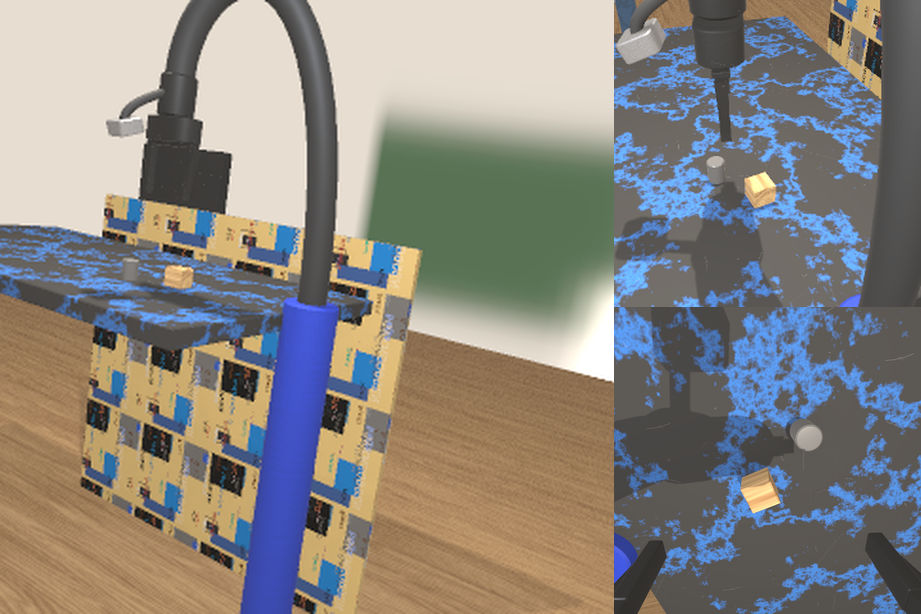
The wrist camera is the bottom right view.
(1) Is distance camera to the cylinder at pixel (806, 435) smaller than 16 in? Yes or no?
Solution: Yes
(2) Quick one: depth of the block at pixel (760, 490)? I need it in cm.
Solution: Around 22.8 cm
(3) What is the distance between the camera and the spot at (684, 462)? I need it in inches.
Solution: Around 9.7 in
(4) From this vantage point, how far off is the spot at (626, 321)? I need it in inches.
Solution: Around 7.6 in
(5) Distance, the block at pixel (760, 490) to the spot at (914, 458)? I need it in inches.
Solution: Around 7.6 in
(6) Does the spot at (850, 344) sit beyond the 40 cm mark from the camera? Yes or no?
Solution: No
